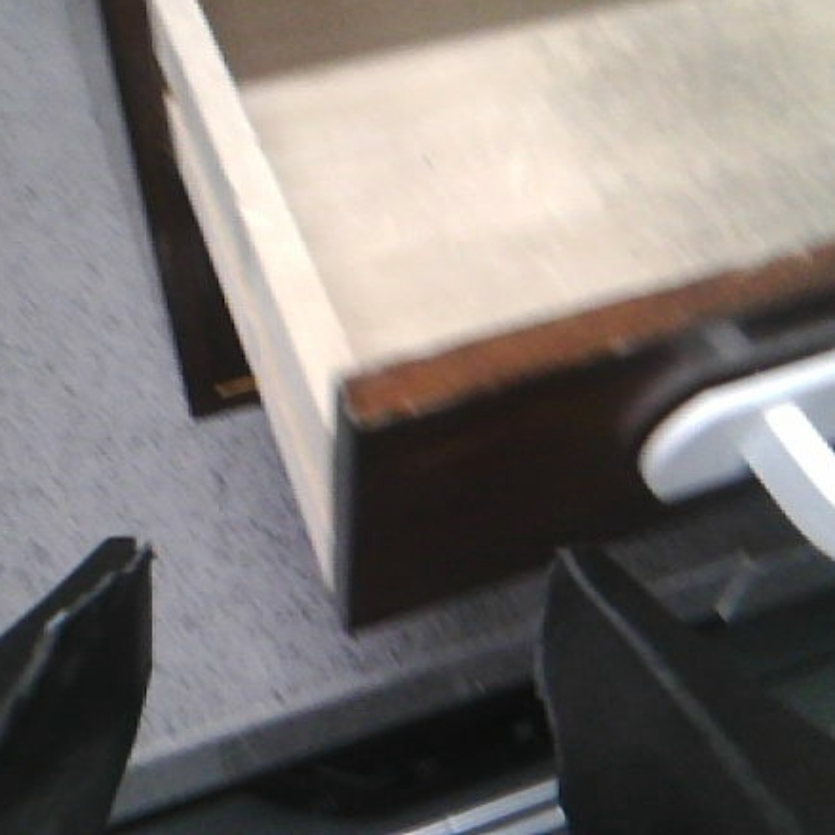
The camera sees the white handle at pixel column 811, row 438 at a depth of 6.6in.
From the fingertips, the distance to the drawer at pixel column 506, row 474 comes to 2.1in.
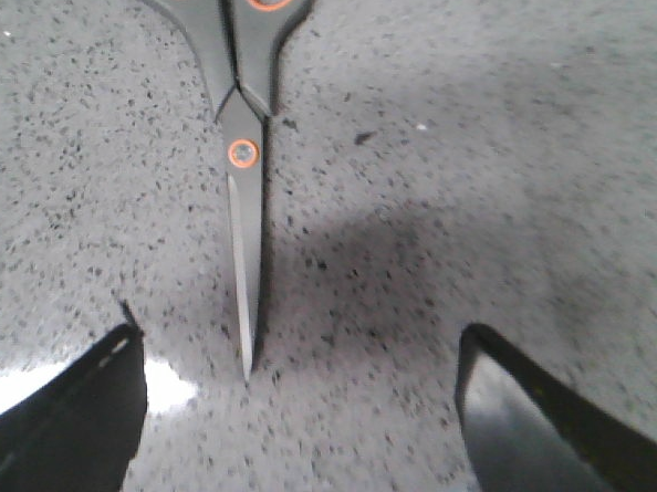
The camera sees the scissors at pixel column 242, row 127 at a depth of 8.2in.
